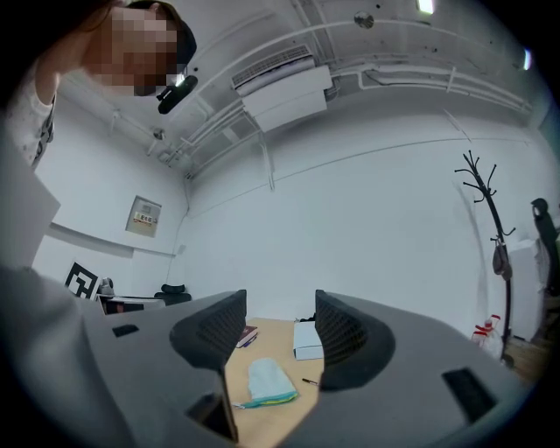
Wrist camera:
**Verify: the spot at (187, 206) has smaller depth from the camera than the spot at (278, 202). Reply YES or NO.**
NO

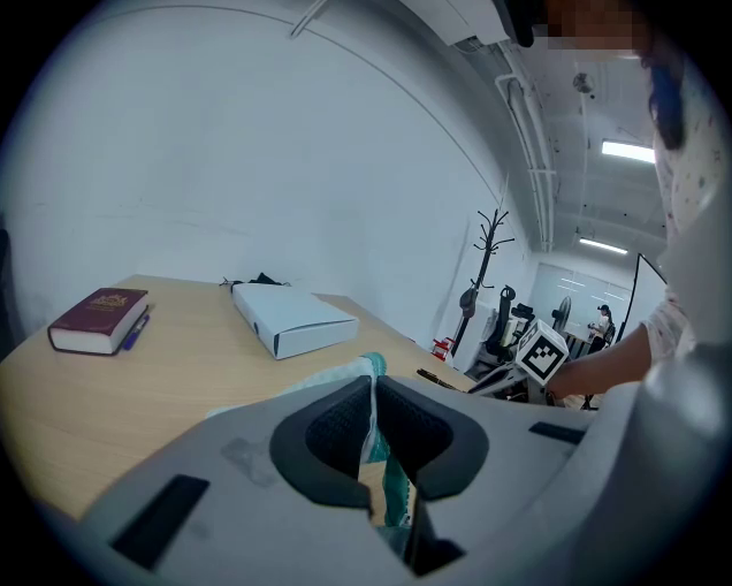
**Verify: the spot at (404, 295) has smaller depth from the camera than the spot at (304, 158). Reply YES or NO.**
NO

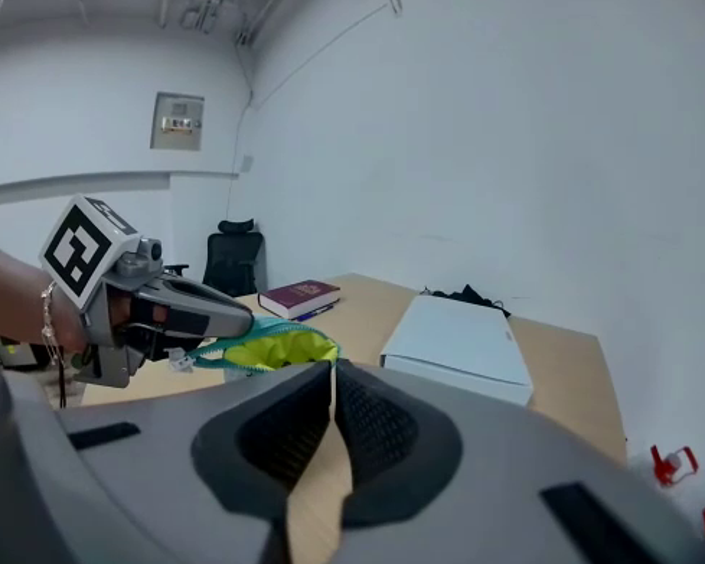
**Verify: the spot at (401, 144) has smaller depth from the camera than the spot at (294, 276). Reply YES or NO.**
YES

